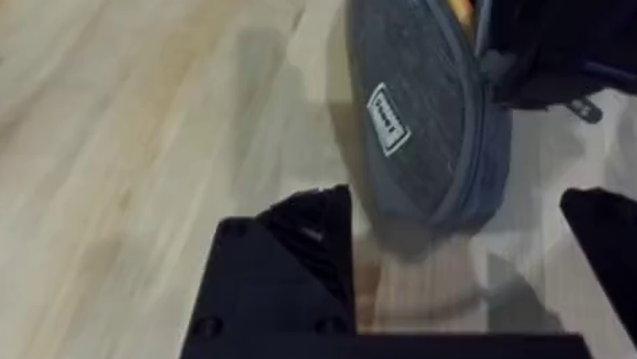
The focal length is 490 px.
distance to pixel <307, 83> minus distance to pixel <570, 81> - 17.4 centimeters
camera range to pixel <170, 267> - 26.2 centimeters
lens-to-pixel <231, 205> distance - 28.2 centimeters
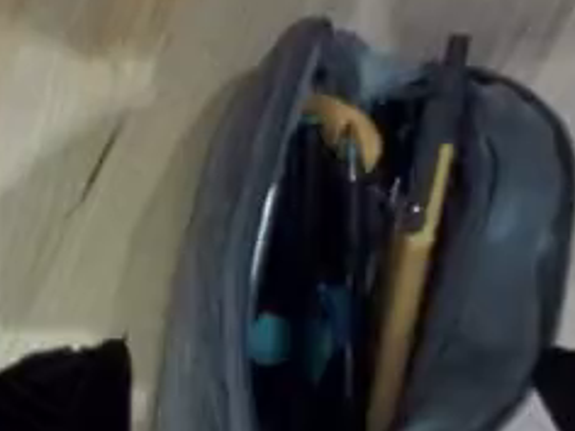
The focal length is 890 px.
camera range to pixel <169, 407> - 29.9 centimeters
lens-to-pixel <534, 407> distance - 37.8 centimeters
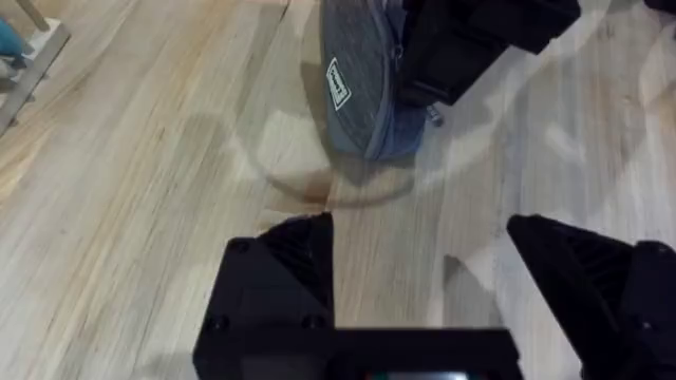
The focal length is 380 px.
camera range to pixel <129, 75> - 33.7 centimeters
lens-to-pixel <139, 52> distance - 34.8 centimeters
